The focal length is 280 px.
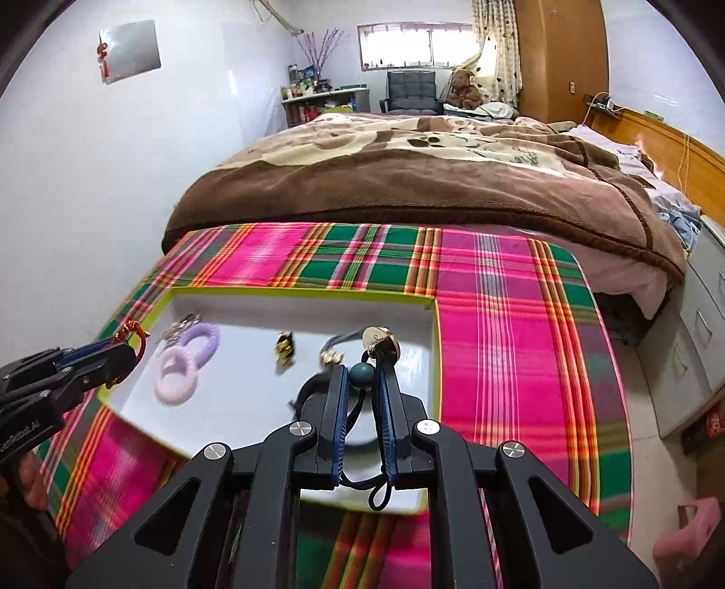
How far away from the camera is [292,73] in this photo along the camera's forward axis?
2022mm

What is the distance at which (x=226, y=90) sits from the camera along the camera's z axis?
55.23 inches

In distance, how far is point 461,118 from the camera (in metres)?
1.100

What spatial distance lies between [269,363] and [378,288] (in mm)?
123

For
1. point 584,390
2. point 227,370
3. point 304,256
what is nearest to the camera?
point 584,390

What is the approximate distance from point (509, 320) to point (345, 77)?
9.750 feet

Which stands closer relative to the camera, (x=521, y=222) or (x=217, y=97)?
(x=521, y=222)

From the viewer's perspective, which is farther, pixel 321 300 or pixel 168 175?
pixel 168 175

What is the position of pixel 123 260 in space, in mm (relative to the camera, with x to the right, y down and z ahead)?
(-1226, -228, 1048)

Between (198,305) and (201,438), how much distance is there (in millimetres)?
148

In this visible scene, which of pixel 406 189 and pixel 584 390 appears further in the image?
pixel 406 189

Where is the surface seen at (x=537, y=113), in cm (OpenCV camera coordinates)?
(137.7, -148.6, 145.3)

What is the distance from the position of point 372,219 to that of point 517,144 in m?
0.722

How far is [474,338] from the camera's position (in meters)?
0.214

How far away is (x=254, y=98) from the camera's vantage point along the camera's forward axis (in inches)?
67.62

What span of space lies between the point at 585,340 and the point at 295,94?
2.896m

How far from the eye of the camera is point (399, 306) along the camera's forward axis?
0.218m

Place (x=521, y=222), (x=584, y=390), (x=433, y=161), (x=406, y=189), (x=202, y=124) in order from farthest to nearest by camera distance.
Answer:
(x=202, y=124) > (x=433, y=161) > (x=406, y=189) > (x=521, y=222) > (x=584, y=390)

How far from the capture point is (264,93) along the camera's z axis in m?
1.805

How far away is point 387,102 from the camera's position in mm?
2081

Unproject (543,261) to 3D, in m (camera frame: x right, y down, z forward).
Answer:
(0.213, -0.050, 0.272)

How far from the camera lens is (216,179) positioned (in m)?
0.728

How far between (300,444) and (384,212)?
1.951 feet
